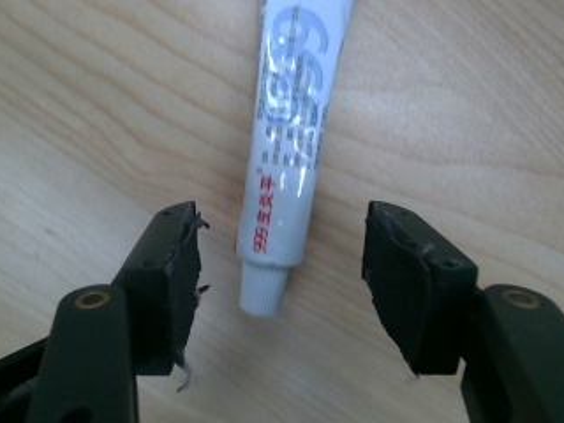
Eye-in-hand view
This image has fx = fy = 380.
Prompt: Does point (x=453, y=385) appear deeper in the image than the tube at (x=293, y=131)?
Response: yes

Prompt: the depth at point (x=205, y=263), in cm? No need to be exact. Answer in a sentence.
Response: The estimated depth of point (x=205, y=263) from the camera is 13 centimeters.

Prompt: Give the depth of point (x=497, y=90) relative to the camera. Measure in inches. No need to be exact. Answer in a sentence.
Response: The distance from the camera to point (x=497, y=90) is 5 inches.

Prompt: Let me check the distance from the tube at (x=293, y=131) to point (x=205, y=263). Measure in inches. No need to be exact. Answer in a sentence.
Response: The distance from the tube at (x=293, y=131) to point (x=205, y=263) is 2 inches.

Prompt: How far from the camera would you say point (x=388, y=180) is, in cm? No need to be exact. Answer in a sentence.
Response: Measured from the camera, point (x=388, y=180) is 13 centimeters away.

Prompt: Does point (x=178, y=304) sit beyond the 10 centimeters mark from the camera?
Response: no

